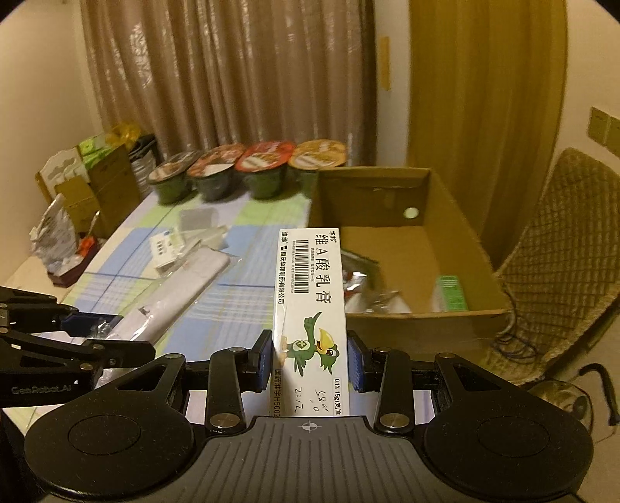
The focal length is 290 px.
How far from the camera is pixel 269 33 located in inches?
45.09

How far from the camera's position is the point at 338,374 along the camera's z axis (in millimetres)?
113

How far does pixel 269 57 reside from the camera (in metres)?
1.24

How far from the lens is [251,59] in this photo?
1212 mm

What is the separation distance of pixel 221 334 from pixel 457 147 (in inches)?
28.85

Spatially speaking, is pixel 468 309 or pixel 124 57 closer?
pixel 468 309

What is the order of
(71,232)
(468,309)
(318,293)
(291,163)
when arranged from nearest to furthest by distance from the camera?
(318,293) < (468,309) < (291,163) < (71,232)

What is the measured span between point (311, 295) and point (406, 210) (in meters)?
0.46

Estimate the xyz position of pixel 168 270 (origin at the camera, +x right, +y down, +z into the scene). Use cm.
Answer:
(-25.3, 0.2, 50.5)

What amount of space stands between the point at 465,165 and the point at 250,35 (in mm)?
1234

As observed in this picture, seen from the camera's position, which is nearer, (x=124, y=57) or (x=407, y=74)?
(x=407, y=74)

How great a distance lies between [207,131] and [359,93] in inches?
33.85

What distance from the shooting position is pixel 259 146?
723 mm

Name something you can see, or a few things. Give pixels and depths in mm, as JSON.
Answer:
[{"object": "long white ointment box", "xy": [310, 306], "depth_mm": 129}, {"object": "open cardboard box", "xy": [426, 329], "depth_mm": 259}, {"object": "green packet", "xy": [450, 294], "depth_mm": 343}]

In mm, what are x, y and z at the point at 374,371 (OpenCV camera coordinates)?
(24, 35, 94)

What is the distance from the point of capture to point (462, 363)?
0.259ft

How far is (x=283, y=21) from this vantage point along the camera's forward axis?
1.08 m

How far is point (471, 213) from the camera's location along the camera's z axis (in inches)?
31.35
